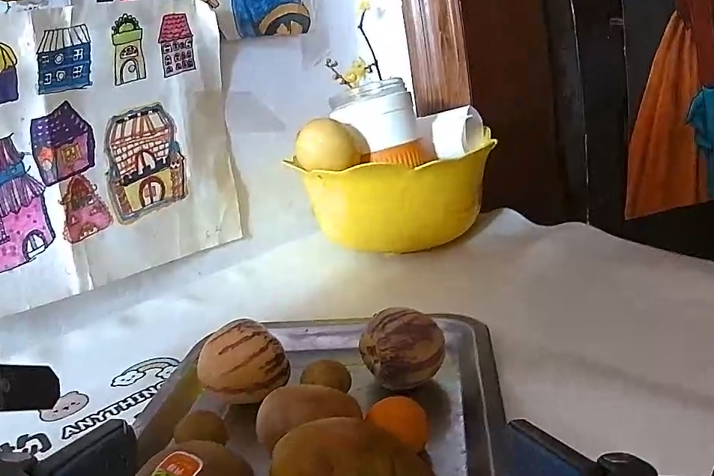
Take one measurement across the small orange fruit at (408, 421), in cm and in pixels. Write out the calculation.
Real span ≈ 3.0 cm
Opposite edges: (378, 401), (428, 434)
Apparent span = √((428 - 378)² + (434 - 401)²) = 60 px
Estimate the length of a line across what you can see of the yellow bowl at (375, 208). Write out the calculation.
Real span ≈ 16.3 cm
Opposite edges: (313, 211), (481, 186)
Apparent span = √((481 - 313)² + (211 - 186)²) = 170 px
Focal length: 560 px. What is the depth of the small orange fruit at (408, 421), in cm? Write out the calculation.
Distance = focal length × real span / apparent span = 560 × 3.0 / 60 = 28.0 cm
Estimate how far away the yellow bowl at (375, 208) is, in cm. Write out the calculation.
Distance = focal length × real span / apparent span = 560 × 16.3 / 170 = 53.7 cm
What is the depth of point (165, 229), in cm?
52.8
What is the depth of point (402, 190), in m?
0.482
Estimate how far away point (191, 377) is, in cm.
36.0
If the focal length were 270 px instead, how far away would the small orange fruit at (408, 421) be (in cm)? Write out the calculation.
Distance = focal length × real span / apparent span = 270 × 3.0 / 60 = 13.5 cm
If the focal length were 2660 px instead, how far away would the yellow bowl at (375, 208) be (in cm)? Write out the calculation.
Distance = focal length × real span / apparent span = 2660 × 16.3 / 170 = 255.0 cm
